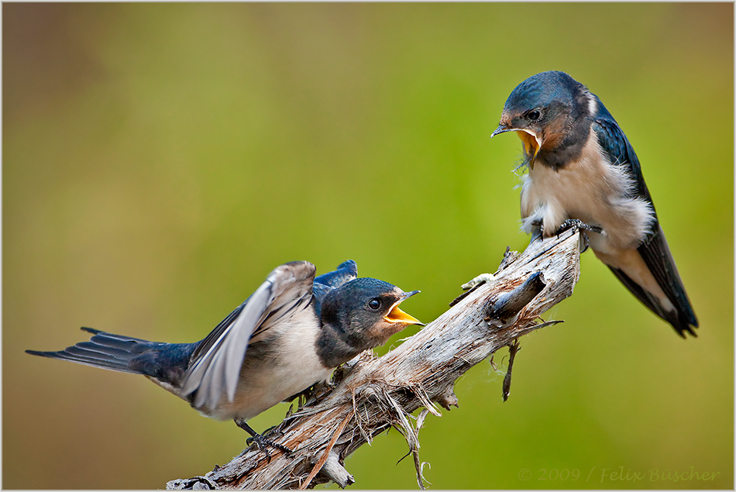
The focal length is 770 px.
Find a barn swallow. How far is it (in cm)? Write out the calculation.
Position in the image: (261, 344)
Edges: (32, 353), (416, 291)
Apparent size = √((416 - 32)² + (353 - 291)²) = 389 px
Actual size ≈ 14.3 cm
Distance = focal length · actual size / apparent size = 770 · 14.3 / 389 = 28.3 cm
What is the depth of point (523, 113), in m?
0.306
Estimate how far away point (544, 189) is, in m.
0.333
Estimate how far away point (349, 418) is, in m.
0.267
